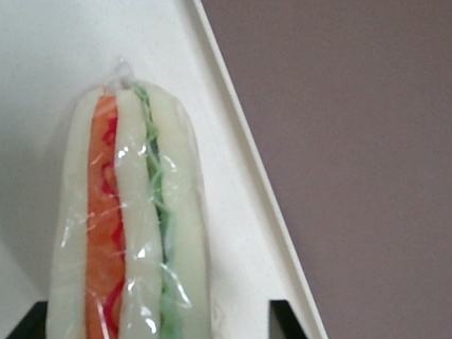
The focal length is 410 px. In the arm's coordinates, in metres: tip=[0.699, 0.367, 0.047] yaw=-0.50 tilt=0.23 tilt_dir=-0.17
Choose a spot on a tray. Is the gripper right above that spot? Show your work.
Tray: pixel (7, 14)
Where the gripper would land: (166, 308)
Error right in the picture ≈ -0.063 m
Error up in the picture ≈ 0.123 m
Picture right, in the arm's axes = (cos(yaw), sin(yaw)) = (cos(-0.50), sin(-0.50)) = (0.878, -0.479)
Picture up, in the arm's axes = (-sin(yaw), cos(yaw)) = (0.479, 0.878)
Move = error right * picture right + error up * picture up = -0.063 * (0.878, -0.479) + 0.123 * (0.479, 0.878) = (0.004, 0.138) m
Target = tip + move = (0.699, 0.367) + (0.004, 0.138) = (0.703, 0.505) m
Distance to move = sqrt(0.004^2 + 0.138^2) = 0.138 m
Lined up (within 0.02 m)? 0.138 >= 0.02, so no
